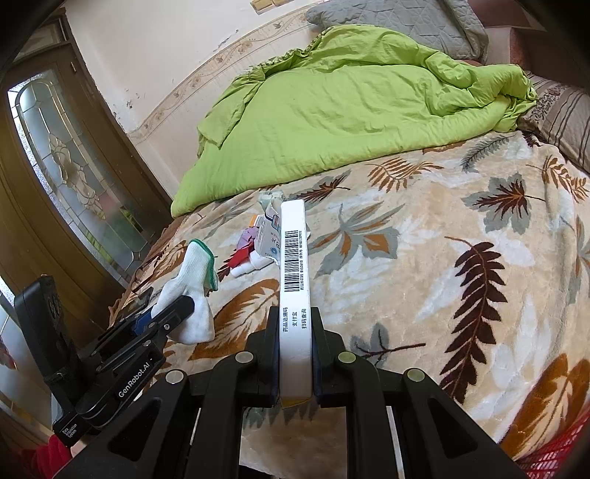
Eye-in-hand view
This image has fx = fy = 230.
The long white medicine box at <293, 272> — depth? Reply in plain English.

The range from the camera to the long white medicine box at <293, 272> is 11 cm.

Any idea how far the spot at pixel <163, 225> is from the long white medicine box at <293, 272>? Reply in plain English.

In the real scene, the spot at pixel <163, 225> and the long white medicine box at <293, 272> are separated by 126 cm, point to point.

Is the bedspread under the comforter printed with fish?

No, the bedspread is printed with leaves, not fish.

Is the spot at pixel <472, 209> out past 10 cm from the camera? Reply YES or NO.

YES

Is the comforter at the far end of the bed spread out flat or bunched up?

It is bunched up in a heap.

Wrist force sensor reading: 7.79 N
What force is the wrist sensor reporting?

7.79 N

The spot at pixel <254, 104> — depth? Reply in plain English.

From the lens, the spot at pixel <254, 104> is about 60 cm away.

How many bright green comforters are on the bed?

There is one bright green comforter on the bed.

